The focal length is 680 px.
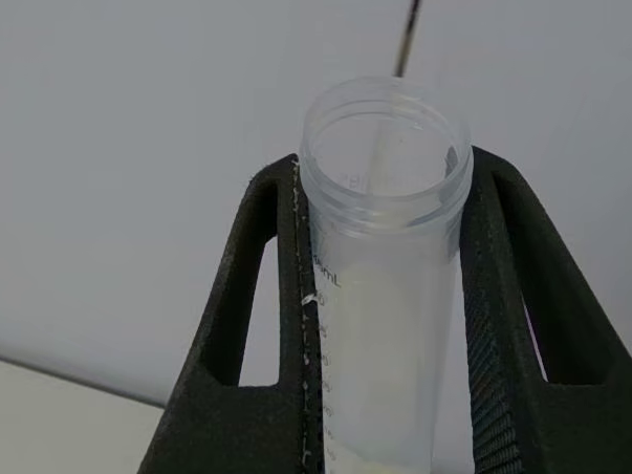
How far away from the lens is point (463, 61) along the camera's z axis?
30.7cm

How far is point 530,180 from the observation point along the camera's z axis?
335 millimetres

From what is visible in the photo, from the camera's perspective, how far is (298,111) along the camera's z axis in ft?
1.12

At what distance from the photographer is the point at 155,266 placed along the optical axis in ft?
1.42

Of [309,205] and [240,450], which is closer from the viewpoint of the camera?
[240,450]

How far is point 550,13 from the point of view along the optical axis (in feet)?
0.94

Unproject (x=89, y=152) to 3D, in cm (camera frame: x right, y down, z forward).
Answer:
(-12.8, -4.8, 38.7)

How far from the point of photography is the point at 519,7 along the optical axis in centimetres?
28.7

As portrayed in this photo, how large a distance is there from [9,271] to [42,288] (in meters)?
0.02

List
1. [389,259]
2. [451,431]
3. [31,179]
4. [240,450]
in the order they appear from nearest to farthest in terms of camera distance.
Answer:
1. [240,450]
2. [389,259]
3. [31,179]
4. [451,431]

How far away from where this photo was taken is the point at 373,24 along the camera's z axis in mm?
306

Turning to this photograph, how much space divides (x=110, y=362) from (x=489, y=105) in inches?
13.07

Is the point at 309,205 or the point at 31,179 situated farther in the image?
the point at 31,179

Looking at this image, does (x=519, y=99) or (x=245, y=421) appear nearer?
(x=245, y=421)

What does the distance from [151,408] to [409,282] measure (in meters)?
0.38

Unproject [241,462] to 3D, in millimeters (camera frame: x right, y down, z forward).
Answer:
(-11, 32, 100)

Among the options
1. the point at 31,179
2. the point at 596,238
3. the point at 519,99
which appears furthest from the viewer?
the point at 31,179

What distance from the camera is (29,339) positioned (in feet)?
1.66

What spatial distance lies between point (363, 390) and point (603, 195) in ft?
0.68

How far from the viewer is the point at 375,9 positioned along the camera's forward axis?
0.30 meters

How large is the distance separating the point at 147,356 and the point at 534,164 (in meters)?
0.30

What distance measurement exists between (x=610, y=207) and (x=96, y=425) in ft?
1.19

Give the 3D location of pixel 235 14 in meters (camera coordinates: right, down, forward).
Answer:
(-0.038, -0.105, 0.317)
